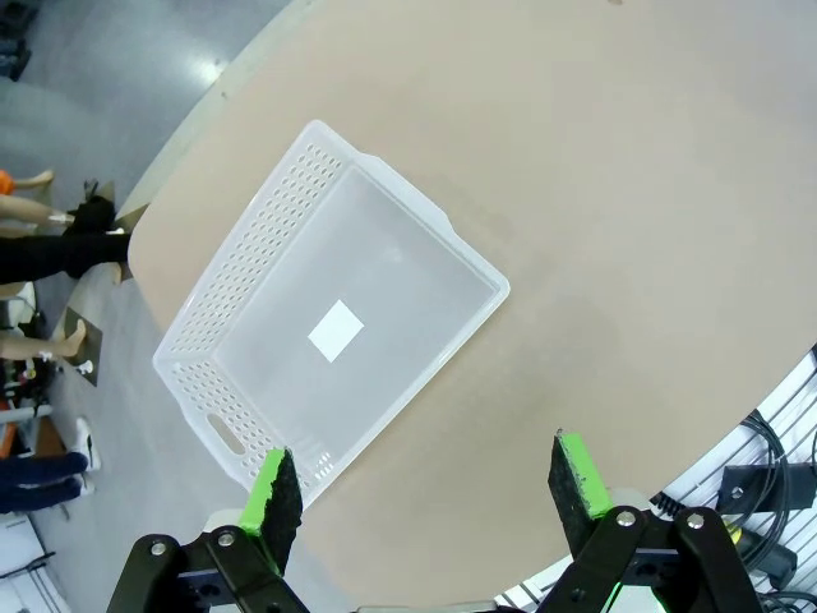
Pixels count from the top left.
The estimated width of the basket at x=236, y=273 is 21.3 centimeters.
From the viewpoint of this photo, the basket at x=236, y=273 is 41.4 centimeters away.
